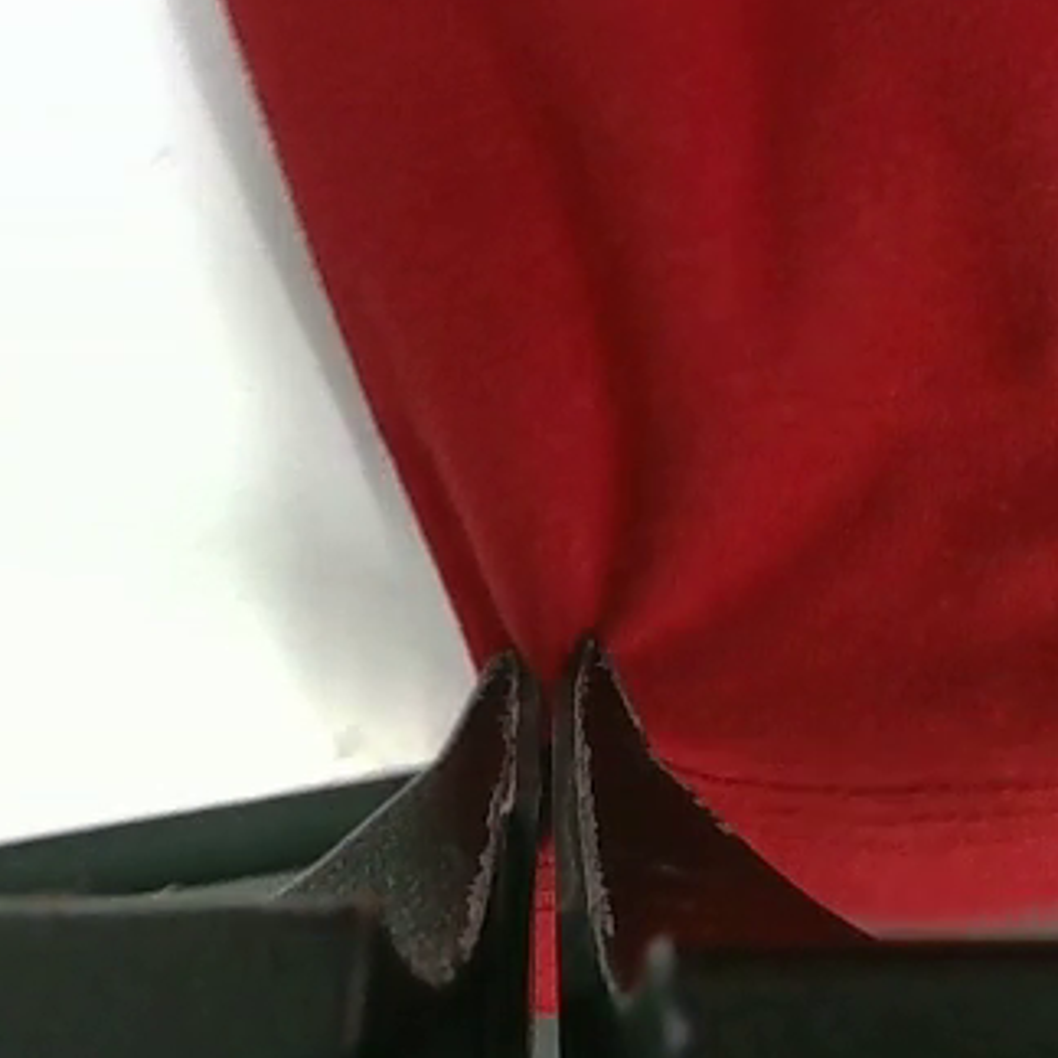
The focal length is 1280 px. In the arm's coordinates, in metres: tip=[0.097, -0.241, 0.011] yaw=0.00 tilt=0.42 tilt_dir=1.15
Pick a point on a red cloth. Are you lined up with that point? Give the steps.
Red cloth: pixel (945, 220)
Where the gripper would land: (545, 687)
Gap right in the picture ≈ 0.041 m
Gap up in the picture ≈ 0.054 m
Picture right, in the arm's axes = (cos(yaw), sin(yaw)) = (cos(0.00), sin(0.00)) = (1.000, 0.000)
Picture up, in the arm's axes = (-sin(yaw), cos(yaw)) = (0.000, 1.000)
Move = gap right · picture right + gap up · picture up = 0.041 · (1.000, 0.000) + 0.054 · (0.000, 1.000) = (0.041, 0.054) m
New position = tip + move = (0.097, -0.241) + (0.041, 0.054) = (0.138, -0.187) m
Distance to move = √(0.041² + 0.054²) = 0.068 m
Lined up (within 0.02 m)? 0.068 ≥ 0.02, so no
